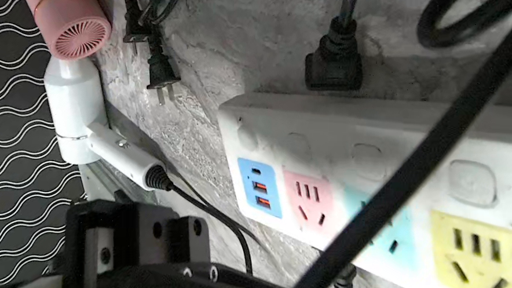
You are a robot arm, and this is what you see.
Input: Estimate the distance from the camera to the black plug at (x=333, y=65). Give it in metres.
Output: 0.194 metres
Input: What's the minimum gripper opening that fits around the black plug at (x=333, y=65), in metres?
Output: 0.027 metres
